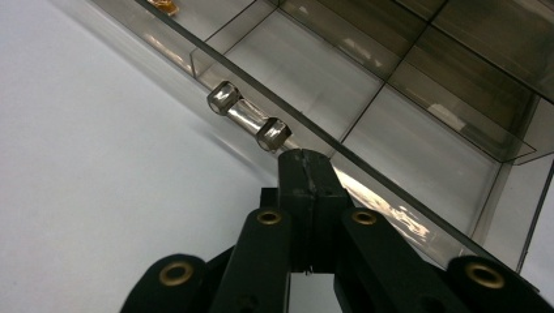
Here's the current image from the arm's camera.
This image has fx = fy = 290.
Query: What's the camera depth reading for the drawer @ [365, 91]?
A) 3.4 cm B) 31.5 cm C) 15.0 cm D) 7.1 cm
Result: C
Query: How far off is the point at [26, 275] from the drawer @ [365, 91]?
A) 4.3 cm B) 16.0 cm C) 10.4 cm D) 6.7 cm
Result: B
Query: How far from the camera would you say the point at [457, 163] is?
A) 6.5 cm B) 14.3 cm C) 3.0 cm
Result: B
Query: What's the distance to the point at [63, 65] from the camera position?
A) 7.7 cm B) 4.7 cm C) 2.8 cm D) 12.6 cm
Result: D
